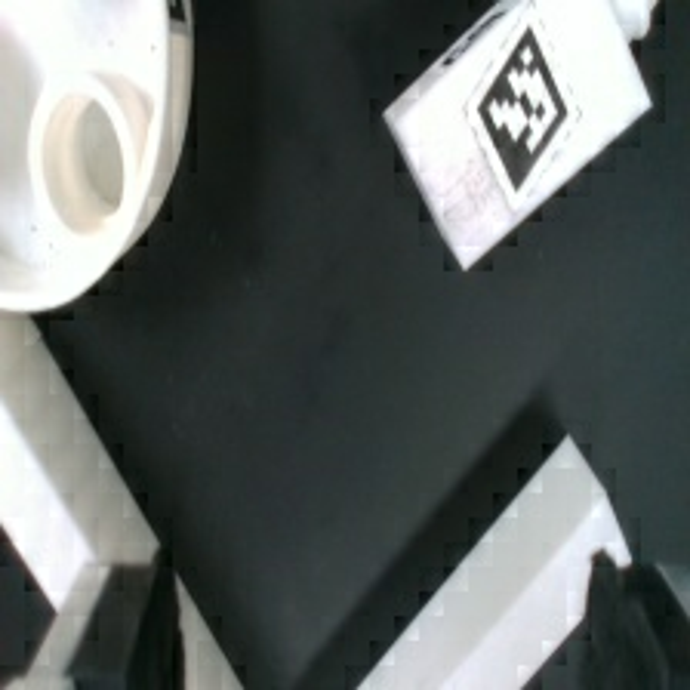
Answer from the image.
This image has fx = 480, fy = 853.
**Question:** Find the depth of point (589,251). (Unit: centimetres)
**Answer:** Estimated at 19.4 centimeters.

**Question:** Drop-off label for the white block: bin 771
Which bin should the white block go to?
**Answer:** Bin 771

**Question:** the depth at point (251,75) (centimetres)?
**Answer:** Estimated at 17.8 centimeters.

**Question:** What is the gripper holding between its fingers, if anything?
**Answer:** Nothing that can be seen

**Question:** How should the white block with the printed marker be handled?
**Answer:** Grip it by its plain sides so the marker stays clean and uncovered.

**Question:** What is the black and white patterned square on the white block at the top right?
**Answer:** A printed fiducial marker

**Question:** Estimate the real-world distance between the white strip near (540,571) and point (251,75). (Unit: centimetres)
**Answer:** roughly 15.0 centimeters

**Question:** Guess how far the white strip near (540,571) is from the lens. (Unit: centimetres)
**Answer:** About 18.4 centimeters.

